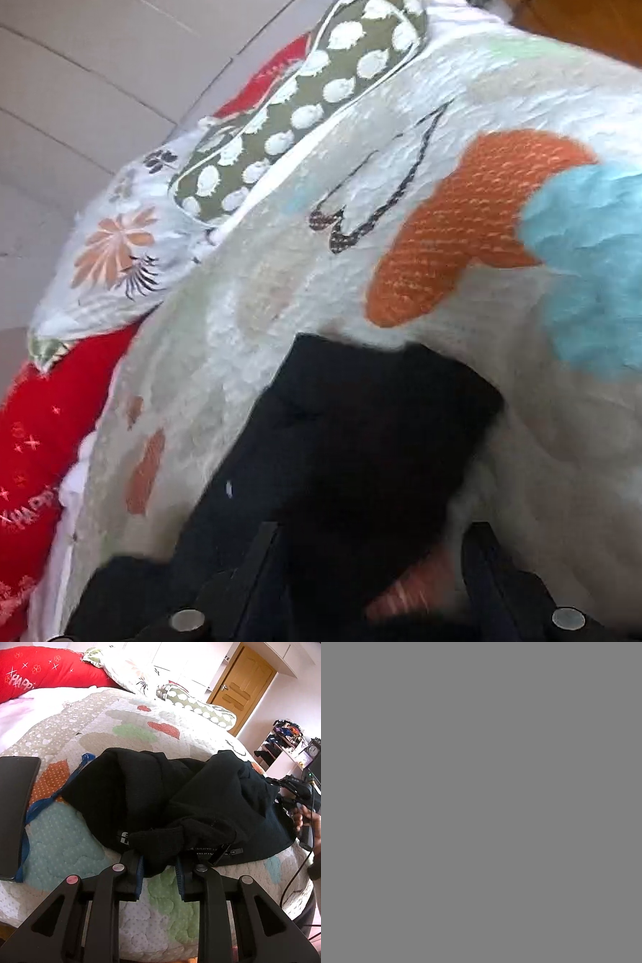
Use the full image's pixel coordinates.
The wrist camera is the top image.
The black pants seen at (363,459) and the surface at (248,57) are 203.7 cm apart.
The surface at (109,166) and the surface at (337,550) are 240.4 cm apart.
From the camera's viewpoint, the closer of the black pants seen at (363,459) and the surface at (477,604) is the surface at (477,604).
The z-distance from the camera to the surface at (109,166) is 205.3 cm.
